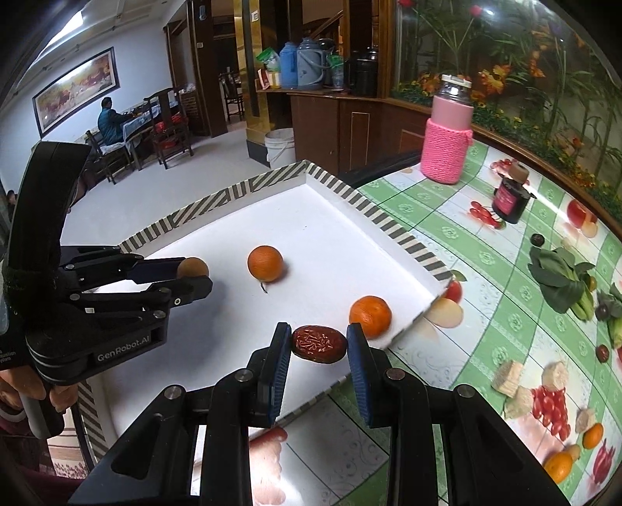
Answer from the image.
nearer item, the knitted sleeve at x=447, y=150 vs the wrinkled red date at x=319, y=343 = The wrinkled red date.
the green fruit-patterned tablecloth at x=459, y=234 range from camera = 0.26 m.
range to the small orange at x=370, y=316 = 0.17 m.
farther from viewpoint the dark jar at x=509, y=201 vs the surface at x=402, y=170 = The surface at x=402, y=170.
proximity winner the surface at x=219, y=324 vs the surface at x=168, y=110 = The surface at x=219, y=324.
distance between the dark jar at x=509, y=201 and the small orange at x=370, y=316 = 0.31 m.
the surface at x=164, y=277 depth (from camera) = 0.17 m.
